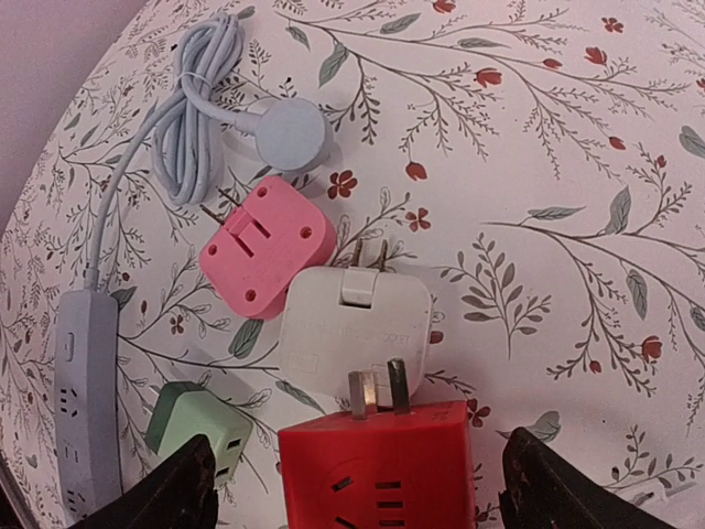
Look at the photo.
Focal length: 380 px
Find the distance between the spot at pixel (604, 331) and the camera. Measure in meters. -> 0.140
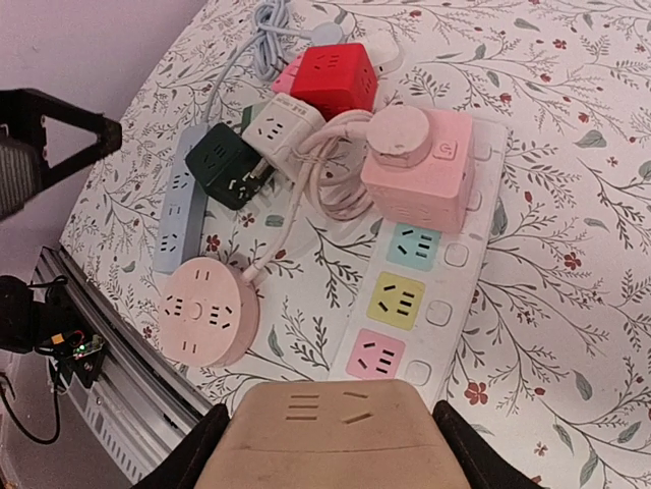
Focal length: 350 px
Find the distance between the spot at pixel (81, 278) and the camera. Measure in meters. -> 0.429
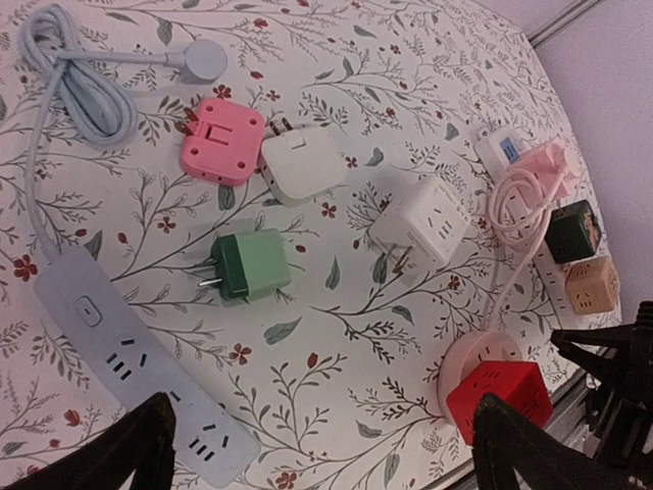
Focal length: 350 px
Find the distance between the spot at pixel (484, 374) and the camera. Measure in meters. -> 0.258
